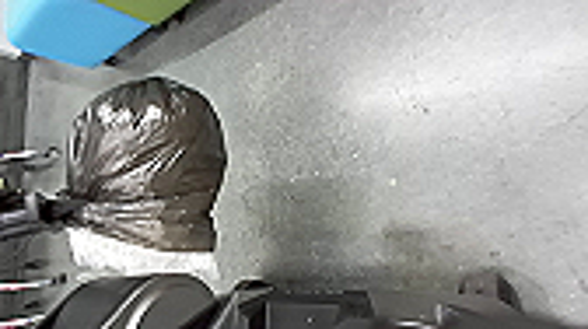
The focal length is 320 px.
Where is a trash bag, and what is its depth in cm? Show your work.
Pixel: (145, 169)
Endpoints: (136, 243), (158, 77)
Apparent size = √((158 − 136)² + (243 − 77)²) = 167 px
Actual size ≈ 27.5 cm
Distance from the camera = focal length × actual size ÷ apparent size = 320 × 27.5 ÷ 167 = 52.7 cm
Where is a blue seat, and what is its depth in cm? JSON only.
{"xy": [75, 33], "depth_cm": 126.0}
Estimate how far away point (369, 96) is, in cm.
77.8
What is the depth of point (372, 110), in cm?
77.1
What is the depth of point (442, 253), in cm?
65.3
